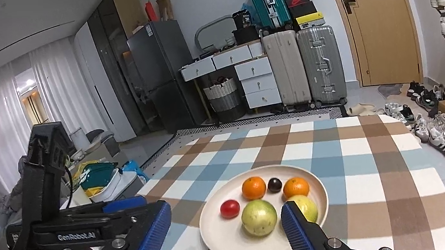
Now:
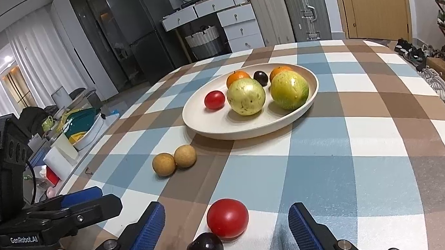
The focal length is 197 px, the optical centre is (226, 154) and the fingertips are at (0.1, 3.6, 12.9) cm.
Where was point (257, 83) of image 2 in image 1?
[270, 207]
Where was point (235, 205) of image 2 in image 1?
out of view
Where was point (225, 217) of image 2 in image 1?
out of view
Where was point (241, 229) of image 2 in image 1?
out of view
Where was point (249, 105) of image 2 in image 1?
[260, 231]
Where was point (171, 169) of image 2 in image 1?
out of view
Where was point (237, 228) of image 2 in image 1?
out of view
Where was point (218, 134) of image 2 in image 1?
out of view
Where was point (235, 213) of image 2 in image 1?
out of view
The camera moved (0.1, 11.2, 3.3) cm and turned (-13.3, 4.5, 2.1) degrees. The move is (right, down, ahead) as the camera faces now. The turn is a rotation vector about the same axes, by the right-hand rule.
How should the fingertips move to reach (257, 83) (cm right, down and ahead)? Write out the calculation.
In image 1: (270, 207)
Lens distortion: too large to triangulate
Estimated depth ≈ 26.0 cm
Right of the camera ≈ 4.4 cm
Down from the camera ≈ -10.0 cm
From the fingertips = (right, down, depth) − fingertips = (4.4, -10.0, 26.0) − (0.1, 3.6, 12.9) = (4.3, -13.6, 13.1) cm
Would the fingertips close on that exact spot? no
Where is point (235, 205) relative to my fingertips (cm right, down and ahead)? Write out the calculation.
In image 1: out of view, so can't triangulate
Estimated depth ≈ 15.8 cm
Right of the camera = (x − centre x) × depth / focal length = (235 − 226) × 15.8 / 197 = 0.7 cm
Down from the camera = (y − centre y) × depth / focal length = (205 − 154) × 15.8 / 197 = 4.1 cm
From the fingertips = (right, down, depth) − fingertips = (0.7, 4.1, 15.8) − (0.1, 3.6, 12.9) = (0.6, 0.5, 2.9) cm
Would the fingertips close on that exact spot? no
